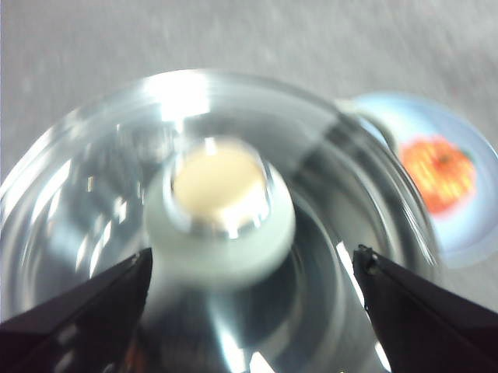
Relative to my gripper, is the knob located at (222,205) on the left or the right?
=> Left
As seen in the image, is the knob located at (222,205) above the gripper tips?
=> Yes
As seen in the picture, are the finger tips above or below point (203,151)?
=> Below
